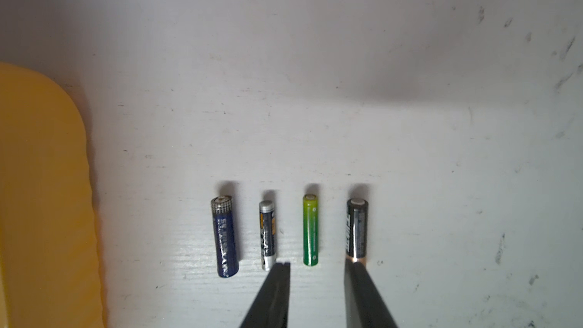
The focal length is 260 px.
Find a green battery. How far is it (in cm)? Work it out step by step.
Position in the image: (310, 199)
Endpoints: (310, 194), (310, 265)
Size in pixels = 265 - 194 = 71 px
Real size ≈ 4.5 cm
Distance from the camera = focal length × real size / size in pixels = 260 × 4.5 / 71 = 16.5 cm
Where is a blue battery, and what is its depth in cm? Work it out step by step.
Position in the image: (227, 265)
Endpoints: (220, 195), (228, 277)
Size in pixels = √((228 - 220)² + (277 - 195)²) = 82 px
Real size ≈ 4.9 cm
Distance from the camera = focal length × real size / size in pixels = 260 × 4.9 / 82 = 15.5 cm
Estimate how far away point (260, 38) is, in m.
0.16
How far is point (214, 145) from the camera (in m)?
0.17
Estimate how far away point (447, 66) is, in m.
0.16
